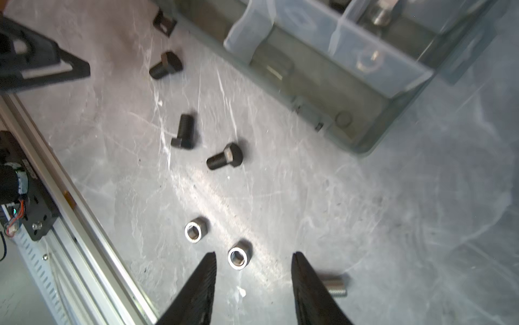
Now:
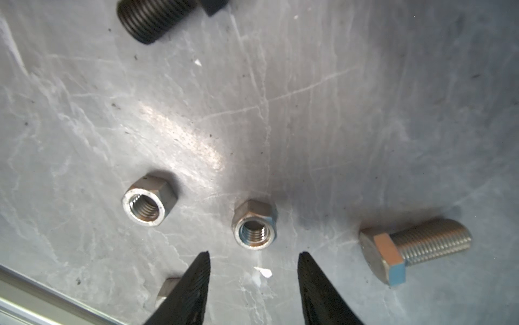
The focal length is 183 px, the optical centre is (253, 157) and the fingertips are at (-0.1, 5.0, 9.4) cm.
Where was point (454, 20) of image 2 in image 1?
[324, 180]
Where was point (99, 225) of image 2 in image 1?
[168, 239]
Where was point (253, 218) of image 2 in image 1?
[239, 249]
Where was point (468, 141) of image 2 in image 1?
[343, 234]
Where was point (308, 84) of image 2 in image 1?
[269, 193]
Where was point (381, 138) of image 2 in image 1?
[301, 223]
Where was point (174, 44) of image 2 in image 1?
[221, 170]
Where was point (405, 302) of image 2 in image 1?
out of view
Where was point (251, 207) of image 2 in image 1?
[239, 244]
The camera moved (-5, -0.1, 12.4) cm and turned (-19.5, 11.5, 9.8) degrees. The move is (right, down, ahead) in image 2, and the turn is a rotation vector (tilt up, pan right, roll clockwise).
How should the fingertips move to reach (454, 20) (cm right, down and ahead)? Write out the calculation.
Same point in image 1: (324, 180)
Lens distortion: small
Without the rotation = (324, 180) rotated by (19.5, -11.5, -9.8) degrees = (283, 108)
Parallax in x = 283 − 454 = -171 px
Pixels from centre = 283 − 253 = 30 px
Depth = (focal length × move right − pixels from centre × move ahead) ÷ parallax = (183 × (-5) − 30 × 12.4) ÷ (-171) = (-915 − 372) ÷ (-171) = -1287 ÷ (-171) = 7.5 cm
Right of the camera ≈ 8.4 cm
Down from the camera ≈ -5.3 cm
Offset = (right, down, depth) − fingertips = (8.4, -5.3, 7.5) − (-0.1, 5.0, 9.4) = (8.5, -10.3, -1.9) cm
If I closed now, would that point be between the fingertips? no
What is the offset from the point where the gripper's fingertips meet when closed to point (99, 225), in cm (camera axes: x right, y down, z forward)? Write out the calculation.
Same point in image 1: (168, 239)
Lens distortion: small
Without the rotation = (168, 239) rotated by (19.5, -11.5, -9.8) degrees = (141, 193)
Parallax in x = 141 − 99 = 42 px
Pixels from centre = 141 − 253 = -112 px
Depth = (focal length × move right − pixels from centre × move ahead) ÷ parallax = (183 × (-5) − (-112) × 12.4) ÷ 42 = (-915 − (-1388.8)) ÷ 42 = 473.8 ÷ 42 = 11.3 cm
Right of the camera ≈ -9.6 cm
Down from the camera ≈ 4.0 cm
Offset = (right, down, depth) − fingertips = (-9.6, 4.0, 11.3) − (-0.1, 5.0, 9.4) = (-9.5, -1.0, 1.9) cm
If I closed now, would that point be between the fingertips? no
